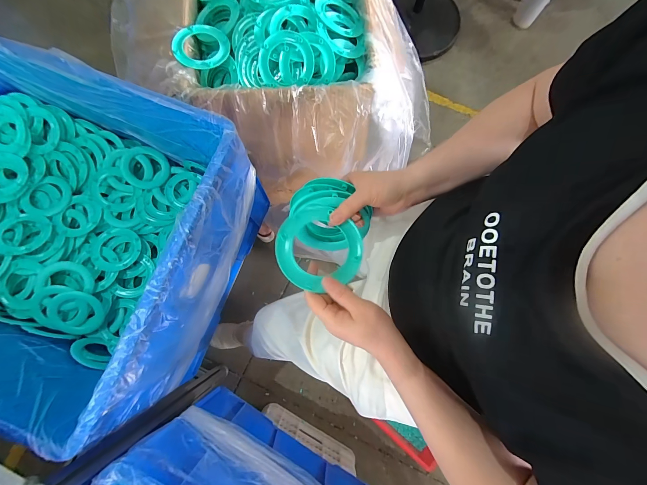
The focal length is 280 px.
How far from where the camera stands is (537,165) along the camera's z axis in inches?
8.52

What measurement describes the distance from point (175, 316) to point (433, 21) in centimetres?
156.5

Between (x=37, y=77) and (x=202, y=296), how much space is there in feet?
1.786

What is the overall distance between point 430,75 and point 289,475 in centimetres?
149.9

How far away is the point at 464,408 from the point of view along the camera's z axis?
1.011 feet

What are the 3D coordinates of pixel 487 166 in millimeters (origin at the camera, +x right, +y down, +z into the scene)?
(211, -98, 364)

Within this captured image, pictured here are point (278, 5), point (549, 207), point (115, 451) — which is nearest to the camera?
point (549, 207)

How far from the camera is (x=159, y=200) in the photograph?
28.47 inches

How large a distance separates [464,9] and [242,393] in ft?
6.286

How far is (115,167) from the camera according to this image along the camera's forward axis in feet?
2.290

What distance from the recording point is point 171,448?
46.6 centimetres

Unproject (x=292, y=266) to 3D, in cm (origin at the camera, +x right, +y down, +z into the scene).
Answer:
(-3.7, 3.0, 34.4)

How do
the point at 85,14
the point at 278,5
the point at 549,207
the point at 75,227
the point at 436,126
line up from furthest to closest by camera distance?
the point at 85,14 → the point at 436,126 → the point at 75,227 → the point at 278,5 → the point at 549,207

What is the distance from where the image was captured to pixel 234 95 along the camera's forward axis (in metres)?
0.534

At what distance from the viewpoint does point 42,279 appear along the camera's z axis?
24.24 inches

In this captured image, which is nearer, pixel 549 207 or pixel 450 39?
pixel 549 207

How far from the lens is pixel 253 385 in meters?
1.022

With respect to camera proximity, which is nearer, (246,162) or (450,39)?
(246,162)

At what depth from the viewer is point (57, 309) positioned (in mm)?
629

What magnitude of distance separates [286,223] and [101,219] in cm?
60.1

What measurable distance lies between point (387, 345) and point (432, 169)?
0.219 m

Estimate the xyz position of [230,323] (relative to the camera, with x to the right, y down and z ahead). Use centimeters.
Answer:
(-34.1, 29.6, 103.7)
